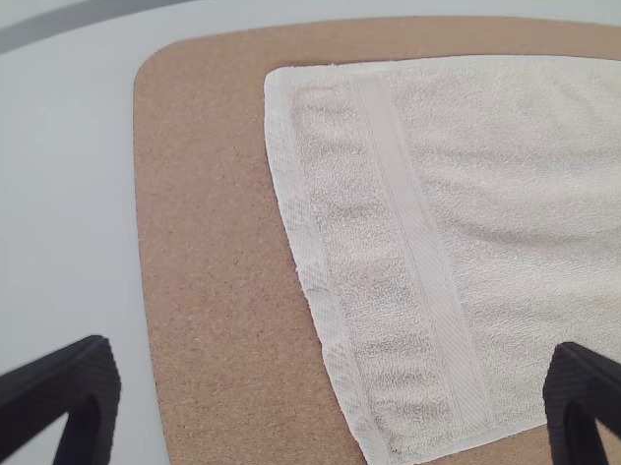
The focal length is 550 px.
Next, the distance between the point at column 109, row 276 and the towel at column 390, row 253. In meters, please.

about 0.171 metres

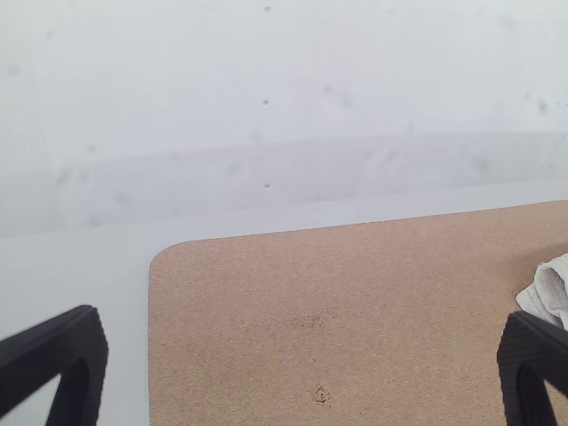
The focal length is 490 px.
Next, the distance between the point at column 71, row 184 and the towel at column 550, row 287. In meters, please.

about 0.700 metres

